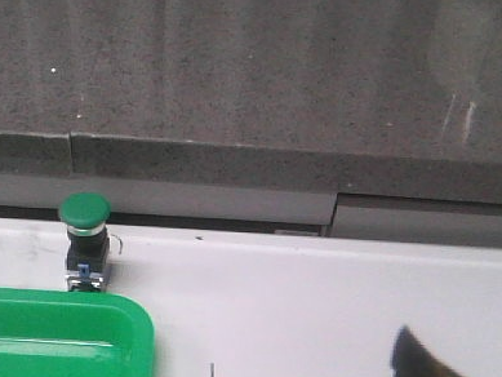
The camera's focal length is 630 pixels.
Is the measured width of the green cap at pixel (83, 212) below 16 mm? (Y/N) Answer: N
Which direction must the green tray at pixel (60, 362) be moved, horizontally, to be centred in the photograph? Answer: right
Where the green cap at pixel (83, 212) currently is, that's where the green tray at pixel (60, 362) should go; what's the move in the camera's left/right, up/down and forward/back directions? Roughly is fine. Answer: 14 mm right, 107 mm up and 16 mm forward
